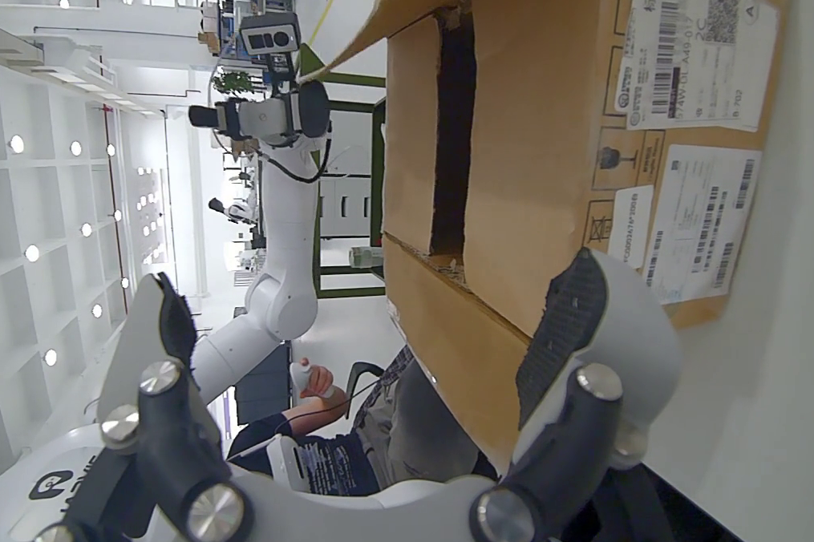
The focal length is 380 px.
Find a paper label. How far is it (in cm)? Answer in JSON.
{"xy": [707, 188], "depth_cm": 22.2}
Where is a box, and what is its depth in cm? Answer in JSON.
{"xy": [583, 74], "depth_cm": 19.1}
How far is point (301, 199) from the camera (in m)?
0.594
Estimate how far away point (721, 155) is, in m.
0.219
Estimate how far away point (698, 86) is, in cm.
20.1
